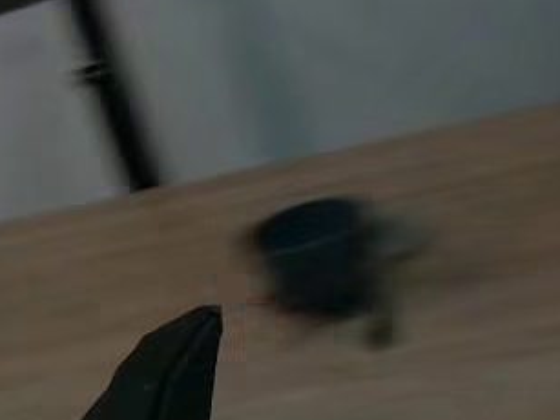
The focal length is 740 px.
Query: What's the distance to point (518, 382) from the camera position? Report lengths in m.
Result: 0.345
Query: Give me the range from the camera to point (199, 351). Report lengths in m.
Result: 0.093
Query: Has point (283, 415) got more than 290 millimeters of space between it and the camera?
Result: yes
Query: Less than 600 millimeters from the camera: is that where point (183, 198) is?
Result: no
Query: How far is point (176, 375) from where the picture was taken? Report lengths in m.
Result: 0.085
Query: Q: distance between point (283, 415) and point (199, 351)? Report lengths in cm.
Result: 30.4
